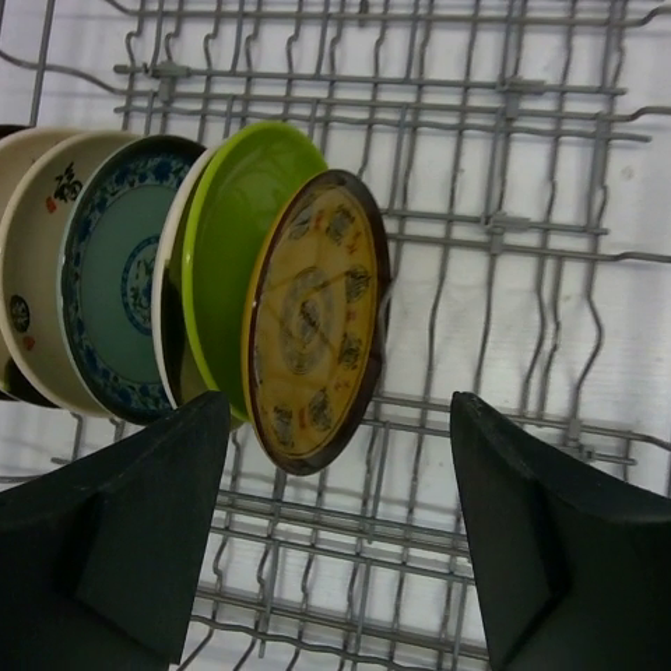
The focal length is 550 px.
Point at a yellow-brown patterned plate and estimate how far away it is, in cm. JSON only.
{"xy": [313, 348], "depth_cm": 28.3}
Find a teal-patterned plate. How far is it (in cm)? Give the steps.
Location: (118, 217)
Opposite edges: (107, 409), (140, 139)
Size in the image = √((140 - 107)² + (409 - 139)²) = 272 px
Actual size ≈ 12.5 cm
Depth = focal length × actual size / size in the image = 550 × 12.5 / 272 = 25.3 cm
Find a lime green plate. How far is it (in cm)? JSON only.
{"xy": [257, 171], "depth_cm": 25.1}
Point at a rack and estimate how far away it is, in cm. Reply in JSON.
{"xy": [561, 157], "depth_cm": 32.5}
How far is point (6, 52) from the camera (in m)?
0.391
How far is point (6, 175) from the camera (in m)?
0.250
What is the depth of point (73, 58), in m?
0.382
